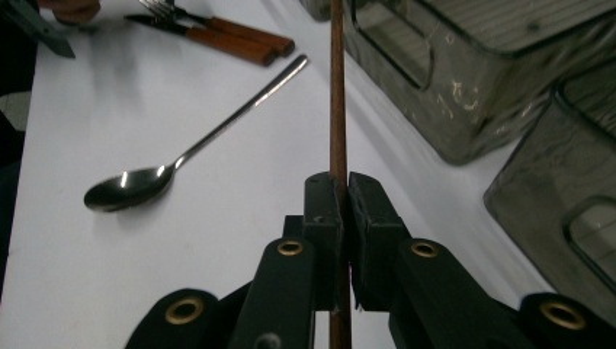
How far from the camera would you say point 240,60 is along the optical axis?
26.8cm

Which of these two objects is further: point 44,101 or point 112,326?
point 44,101

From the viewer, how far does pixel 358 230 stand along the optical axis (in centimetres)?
7.9

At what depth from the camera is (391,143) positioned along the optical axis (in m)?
0.196

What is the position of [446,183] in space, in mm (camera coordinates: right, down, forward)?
(77, 5, 175)

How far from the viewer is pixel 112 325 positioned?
161 mm

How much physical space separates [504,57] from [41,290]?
0.259m

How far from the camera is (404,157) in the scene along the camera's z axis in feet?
0.619

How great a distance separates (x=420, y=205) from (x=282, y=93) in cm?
12.9

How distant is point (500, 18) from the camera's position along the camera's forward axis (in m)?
0.247

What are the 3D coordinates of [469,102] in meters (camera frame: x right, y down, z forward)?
(0.075, -0.033, 0.145)

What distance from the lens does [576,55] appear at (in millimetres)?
135

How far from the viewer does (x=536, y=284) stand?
142mm

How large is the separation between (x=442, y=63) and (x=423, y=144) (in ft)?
0.181

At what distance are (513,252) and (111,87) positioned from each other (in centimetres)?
32.2

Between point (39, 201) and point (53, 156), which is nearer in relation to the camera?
point (39, 201)

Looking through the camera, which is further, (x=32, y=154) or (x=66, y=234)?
(x=32, y=154)

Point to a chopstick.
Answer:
(336,87)
